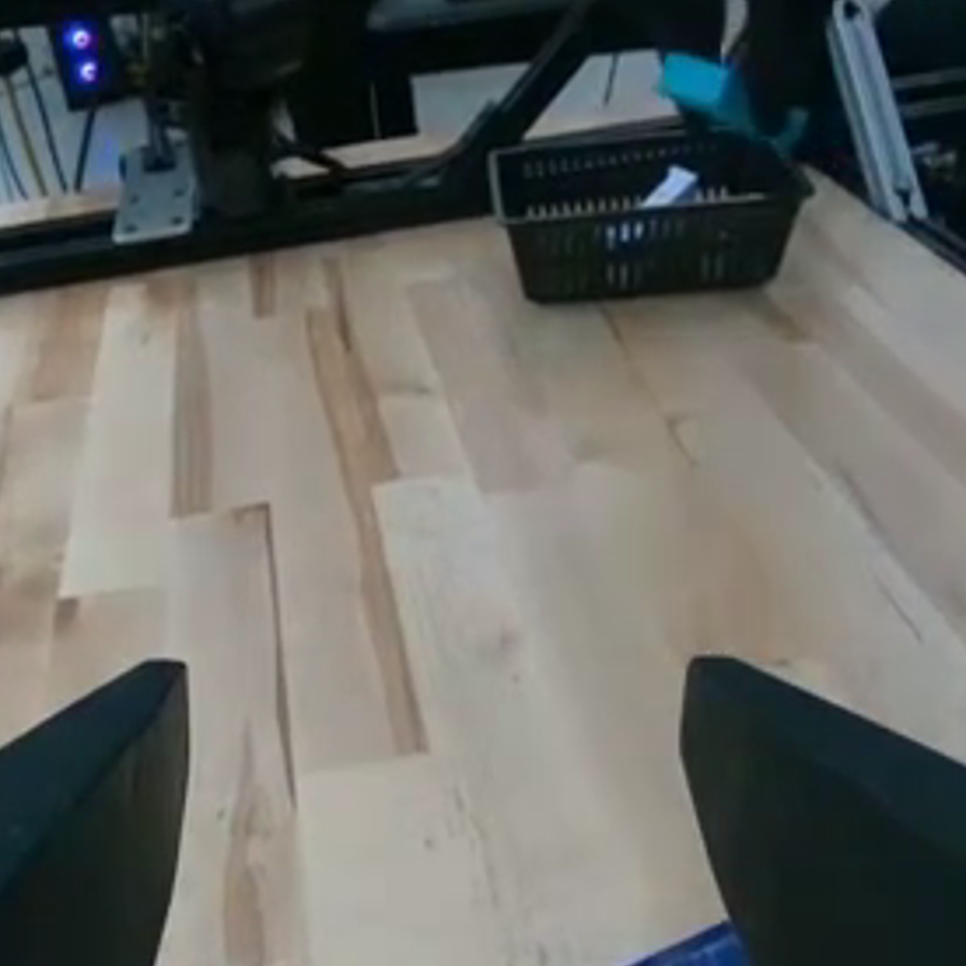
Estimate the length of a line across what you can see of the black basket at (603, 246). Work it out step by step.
Actual size: about 14.3 cm
Opposite edges: (505, 226), (798, 202)
Size in the image = sqrt((798 - 505)^2 + (226 - 202)^2) = 294 px
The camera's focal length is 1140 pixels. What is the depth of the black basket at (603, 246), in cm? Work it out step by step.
Depth = focal length * actual size / size in the image = 1140 * 14.3 / 294 = 55.4 cm
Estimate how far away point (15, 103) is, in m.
1.12
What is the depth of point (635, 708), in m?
0.36
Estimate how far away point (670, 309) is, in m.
0.58
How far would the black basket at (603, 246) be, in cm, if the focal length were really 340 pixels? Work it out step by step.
Depth = focal length * actual size / size in the image = 340 * 14.3 / 294 = 16.5 cm
